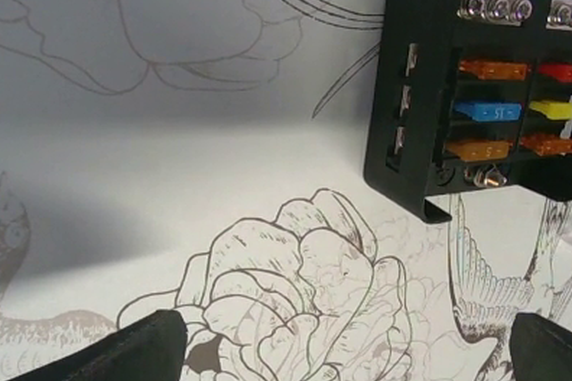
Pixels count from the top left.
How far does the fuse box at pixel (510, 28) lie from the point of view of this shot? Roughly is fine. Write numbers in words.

Seventeen centimetres

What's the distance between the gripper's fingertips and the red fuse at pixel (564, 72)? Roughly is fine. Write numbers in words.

Twelve centimetres

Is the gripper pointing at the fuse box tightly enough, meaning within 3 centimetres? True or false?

False

